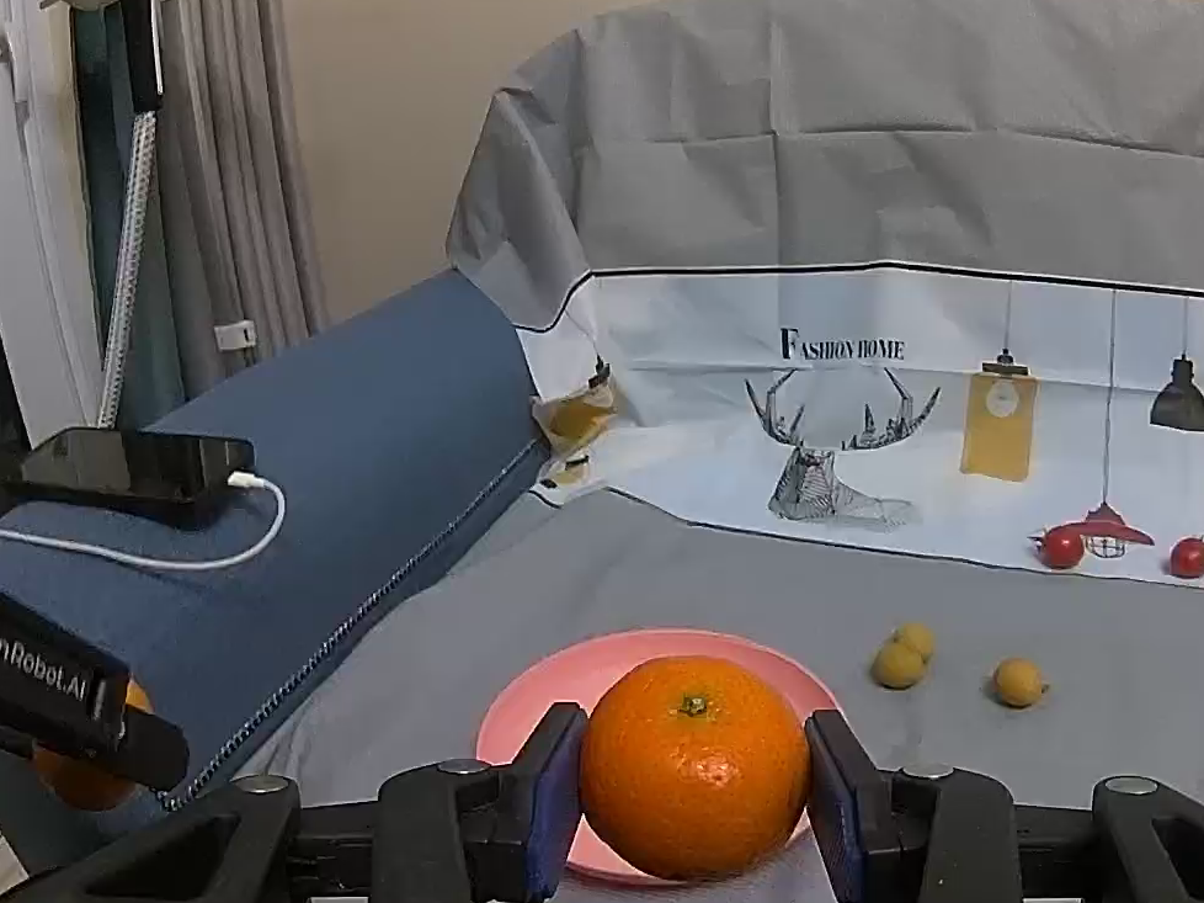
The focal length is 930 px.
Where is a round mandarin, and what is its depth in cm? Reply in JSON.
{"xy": [696, 769], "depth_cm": 12.0}
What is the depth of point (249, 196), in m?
1.034
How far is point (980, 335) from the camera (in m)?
0.779
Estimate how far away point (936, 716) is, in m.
0.527
